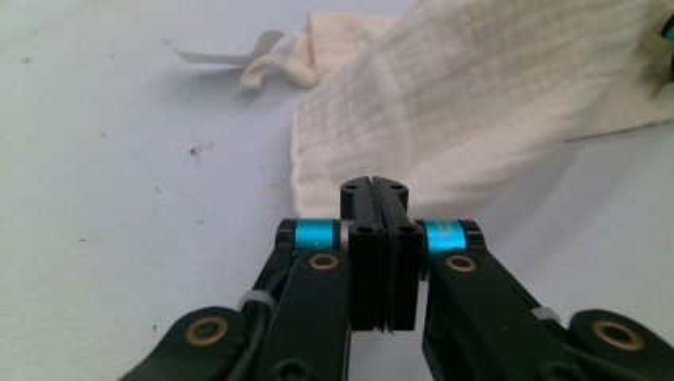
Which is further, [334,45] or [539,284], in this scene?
[334,45]

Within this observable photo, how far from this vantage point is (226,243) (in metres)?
0.15

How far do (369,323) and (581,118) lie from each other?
16.3cm

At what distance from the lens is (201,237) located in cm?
15.5

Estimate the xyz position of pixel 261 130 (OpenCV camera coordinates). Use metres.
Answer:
(-0.041, -0.032, 0.189)

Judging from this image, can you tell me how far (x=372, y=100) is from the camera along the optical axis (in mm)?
161

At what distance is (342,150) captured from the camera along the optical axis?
0.532ft

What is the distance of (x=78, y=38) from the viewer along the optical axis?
244mm

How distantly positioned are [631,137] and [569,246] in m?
0.08

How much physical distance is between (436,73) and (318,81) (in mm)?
76

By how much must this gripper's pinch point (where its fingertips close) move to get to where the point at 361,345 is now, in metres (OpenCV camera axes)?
(-0.001, 0.051, 0.014)

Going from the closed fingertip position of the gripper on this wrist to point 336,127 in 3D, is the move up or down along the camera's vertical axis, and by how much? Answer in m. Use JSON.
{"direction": "up", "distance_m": 0.037}

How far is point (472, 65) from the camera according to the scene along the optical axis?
0.531 feet

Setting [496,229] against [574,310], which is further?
[496,229]

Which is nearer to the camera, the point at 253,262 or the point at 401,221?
the point at 401,221

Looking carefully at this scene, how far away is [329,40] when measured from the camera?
22.4 centimetres

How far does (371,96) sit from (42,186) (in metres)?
0.17

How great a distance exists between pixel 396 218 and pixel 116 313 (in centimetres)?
12.3

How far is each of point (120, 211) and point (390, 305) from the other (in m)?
0.14

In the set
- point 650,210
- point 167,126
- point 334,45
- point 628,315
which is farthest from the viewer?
point 334,45

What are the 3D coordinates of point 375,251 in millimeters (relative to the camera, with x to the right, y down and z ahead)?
(9, 14, 79)

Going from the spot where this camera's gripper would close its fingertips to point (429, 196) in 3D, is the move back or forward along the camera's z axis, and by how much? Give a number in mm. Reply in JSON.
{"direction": "forward", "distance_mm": 25}

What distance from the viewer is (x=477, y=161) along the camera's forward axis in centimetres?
14.9

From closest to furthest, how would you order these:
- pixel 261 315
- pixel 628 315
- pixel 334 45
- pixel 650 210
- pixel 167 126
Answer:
pixel 261 315
pixel 628 315
pixel 650 210
pixel 167 126
pixel 334 45

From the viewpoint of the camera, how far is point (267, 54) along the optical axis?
221 mm

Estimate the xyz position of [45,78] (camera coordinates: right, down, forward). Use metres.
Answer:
(-0.187, -0.072, 0.220)

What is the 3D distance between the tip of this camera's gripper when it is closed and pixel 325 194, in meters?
0.05
